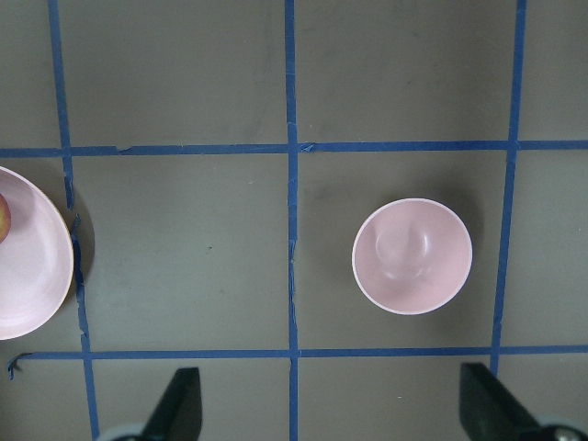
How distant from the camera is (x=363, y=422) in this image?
1.687 ft

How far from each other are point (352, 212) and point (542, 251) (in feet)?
0.715

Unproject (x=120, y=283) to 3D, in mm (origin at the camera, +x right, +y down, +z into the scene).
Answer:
(-197, 70, 482)

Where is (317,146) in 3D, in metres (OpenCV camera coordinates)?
(0.024, -0.081, 0.455)

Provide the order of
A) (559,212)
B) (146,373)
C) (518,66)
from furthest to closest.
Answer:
(146,373)
(559,212)
(518,66)

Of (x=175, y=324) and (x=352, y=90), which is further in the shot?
(x=175, y=324)

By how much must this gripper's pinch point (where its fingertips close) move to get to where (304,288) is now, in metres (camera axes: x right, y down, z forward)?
(-0.002, 0.017, 0.324)

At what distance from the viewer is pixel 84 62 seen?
17.34 inches

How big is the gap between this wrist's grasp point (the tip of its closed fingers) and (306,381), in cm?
36.8

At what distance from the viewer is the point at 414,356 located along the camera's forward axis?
1.638 ft

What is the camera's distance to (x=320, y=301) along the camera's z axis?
0.487 metres

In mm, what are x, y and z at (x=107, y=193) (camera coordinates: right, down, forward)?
(-204, -31, 464)

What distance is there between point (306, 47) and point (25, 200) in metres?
0.338

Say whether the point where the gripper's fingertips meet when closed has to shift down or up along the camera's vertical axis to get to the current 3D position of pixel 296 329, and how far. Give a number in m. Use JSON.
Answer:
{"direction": "down", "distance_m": 0.066}

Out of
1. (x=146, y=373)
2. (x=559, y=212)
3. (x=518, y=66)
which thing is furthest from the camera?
(x=146, y=373)

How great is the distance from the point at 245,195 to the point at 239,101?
99 millimetres

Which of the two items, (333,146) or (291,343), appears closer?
(333,146)

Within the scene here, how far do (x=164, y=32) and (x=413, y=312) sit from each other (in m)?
0.381

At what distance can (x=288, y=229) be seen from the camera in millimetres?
472

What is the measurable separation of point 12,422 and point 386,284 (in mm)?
480

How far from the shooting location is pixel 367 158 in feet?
1.502

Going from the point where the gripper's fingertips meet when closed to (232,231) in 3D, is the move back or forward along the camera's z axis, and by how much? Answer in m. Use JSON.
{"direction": "forward", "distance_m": 0.312}

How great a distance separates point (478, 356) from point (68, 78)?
1.797 ft

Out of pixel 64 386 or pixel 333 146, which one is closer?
pixel 333 146

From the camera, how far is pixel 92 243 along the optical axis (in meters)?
0.474

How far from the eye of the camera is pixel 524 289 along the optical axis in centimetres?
48.4

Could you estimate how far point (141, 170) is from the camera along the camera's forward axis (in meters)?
0.460
